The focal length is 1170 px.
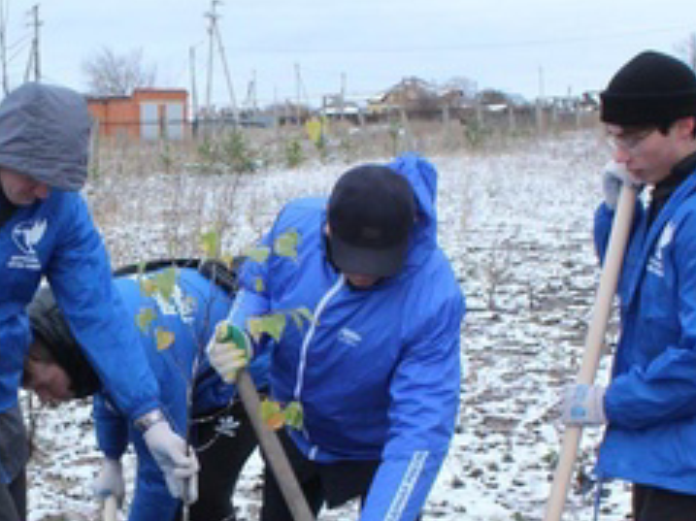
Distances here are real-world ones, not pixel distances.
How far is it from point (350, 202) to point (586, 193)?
16.4 metres

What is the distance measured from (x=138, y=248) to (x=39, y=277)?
7.66 metres

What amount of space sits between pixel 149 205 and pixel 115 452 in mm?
11660

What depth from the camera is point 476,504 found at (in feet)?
16.4

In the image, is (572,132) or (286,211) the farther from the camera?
(572,132)

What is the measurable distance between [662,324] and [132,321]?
1340mm

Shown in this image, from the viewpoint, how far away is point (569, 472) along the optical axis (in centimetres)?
289

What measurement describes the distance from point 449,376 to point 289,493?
1.57 ft

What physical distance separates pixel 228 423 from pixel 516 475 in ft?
7.36

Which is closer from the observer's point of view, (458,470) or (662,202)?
(662,202)

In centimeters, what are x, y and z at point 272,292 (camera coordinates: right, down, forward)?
(-20, 9, 312)

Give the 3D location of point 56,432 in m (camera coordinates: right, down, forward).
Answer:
(-1.56, 0.92, 6.13)

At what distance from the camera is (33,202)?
284 centimetres

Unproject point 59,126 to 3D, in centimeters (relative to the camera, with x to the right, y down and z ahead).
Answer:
(-68, -32, 272)

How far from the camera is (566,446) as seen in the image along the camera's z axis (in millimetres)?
2878

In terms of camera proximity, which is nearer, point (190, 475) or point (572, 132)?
point (190, 475)

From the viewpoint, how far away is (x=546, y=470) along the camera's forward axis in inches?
214

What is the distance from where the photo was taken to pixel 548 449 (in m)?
5.73

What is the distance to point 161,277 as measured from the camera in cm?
253

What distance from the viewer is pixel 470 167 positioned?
22539mm

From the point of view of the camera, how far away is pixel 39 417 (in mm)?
6396

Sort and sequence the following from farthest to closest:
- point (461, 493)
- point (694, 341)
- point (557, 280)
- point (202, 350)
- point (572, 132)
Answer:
1. point (572, 132)
2. point (557, 280)
3. point (461, 493)
4. point (202, 350)
5. point (694, 341)

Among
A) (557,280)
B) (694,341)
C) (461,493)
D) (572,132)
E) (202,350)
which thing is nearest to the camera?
(694,341)
